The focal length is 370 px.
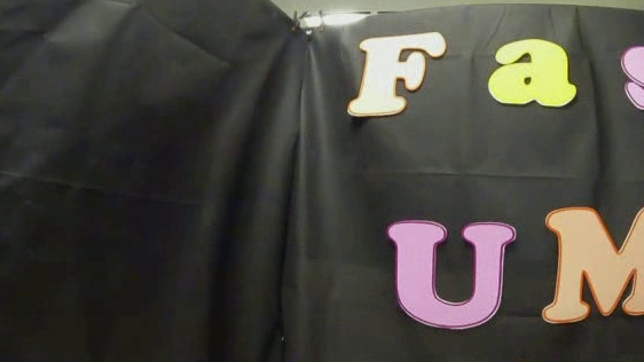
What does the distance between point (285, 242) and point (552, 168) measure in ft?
2.328

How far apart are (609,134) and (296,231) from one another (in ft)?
2.791

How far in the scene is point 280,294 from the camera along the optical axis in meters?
0.936

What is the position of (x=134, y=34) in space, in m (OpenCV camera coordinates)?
(-0.394, -0.326, 0.612)

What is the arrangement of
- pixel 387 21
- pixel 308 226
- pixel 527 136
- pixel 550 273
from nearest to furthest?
pixel 550 273 → pixel 527 136 → pixel 308 226 → pixel 387 21

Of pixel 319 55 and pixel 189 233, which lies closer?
pixel 189 233

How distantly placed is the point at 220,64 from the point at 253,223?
0.455 metres

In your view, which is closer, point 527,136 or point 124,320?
point 124,320

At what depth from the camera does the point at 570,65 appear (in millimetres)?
769

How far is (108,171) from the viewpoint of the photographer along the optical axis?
22.38 inches

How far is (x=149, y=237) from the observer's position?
0.633m

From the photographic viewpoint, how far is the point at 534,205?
0.722 metres

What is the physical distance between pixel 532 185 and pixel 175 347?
0.869m

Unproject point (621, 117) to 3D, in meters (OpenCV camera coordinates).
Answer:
(0.707, -0.197, 0.659)

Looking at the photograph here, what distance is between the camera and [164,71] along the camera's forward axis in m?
0.692

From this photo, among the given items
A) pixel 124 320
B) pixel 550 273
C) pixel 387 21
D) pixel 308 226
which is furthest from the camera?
pixel 387 21

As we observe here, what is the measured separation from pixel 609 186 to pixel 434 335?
57.5cm

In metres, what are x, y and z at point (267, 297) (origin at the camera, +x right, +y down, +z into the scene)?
(-0.152, 0.331, 0.895)

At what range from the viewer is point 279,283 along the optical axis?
3.070 ft

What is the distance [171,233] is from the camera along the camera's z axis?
680 mm

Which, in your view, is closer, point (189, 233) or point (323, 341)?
point (189, 233)

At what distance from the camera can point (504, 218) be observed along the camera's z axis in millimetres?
748

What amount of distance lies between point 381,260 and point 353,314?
17.4 centimetres
